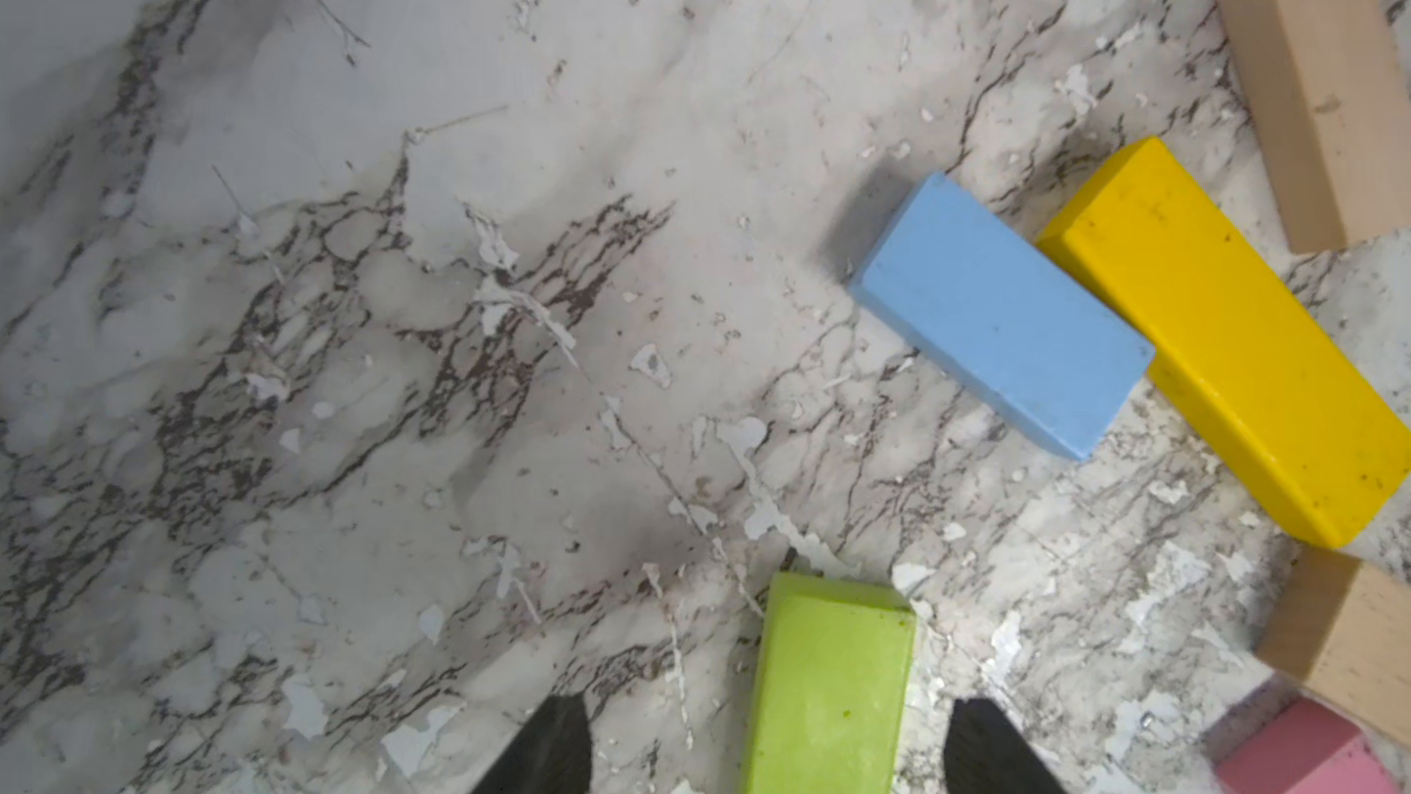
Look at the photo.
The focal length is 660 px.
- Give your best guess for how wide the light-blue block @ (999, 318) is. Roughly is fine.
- The true width of the light-blue block @ (999, 318) is 3 cm.
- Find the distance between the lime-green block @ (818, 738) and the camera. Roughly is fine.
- The lime-green block @ (818, 738) has a depth from the camera of 13 cm.
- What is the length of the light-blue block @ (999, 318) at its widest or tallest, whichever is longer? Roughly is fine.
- Lengthwise, the light-blue block @ (999, 318) comes in at around 6 cm.
